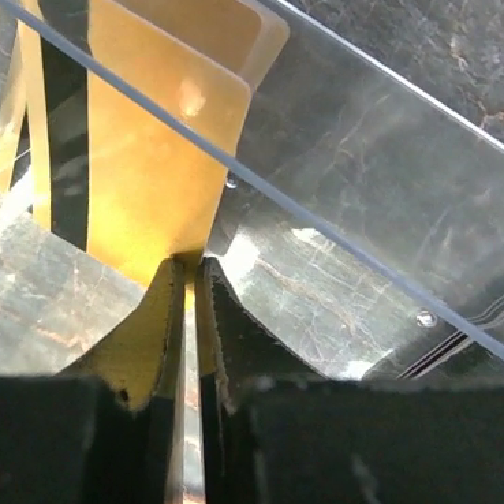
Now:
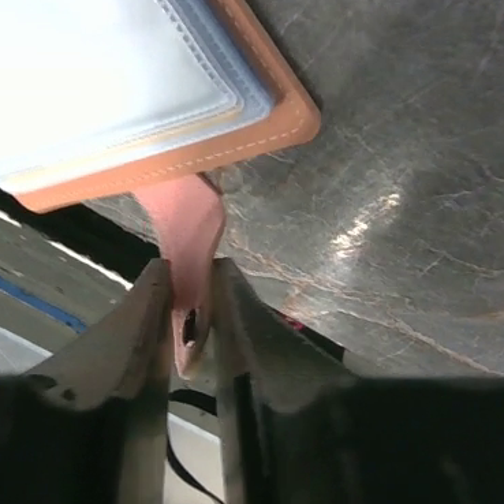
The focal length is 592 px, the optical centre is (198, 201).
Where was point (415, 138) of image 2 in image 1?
out of view
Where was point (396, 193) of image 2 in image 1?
out of view
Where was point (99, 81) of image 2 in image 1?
out of view
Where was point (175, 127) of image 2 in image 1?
out of view
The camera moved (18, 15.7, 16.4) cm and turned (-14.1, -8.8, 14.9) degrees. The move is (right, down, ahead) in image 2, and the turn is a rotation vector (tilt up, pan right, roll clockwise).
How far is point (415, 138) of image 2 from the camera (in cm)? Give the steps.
In image 1: out of view, so can't triangulate
Depth by eye ≈ 11.6 cm
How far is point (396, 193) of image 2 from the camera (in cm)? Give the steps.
In image 1: out of view, so can't triangulate
Depth by eye ≈ 13.0 cm
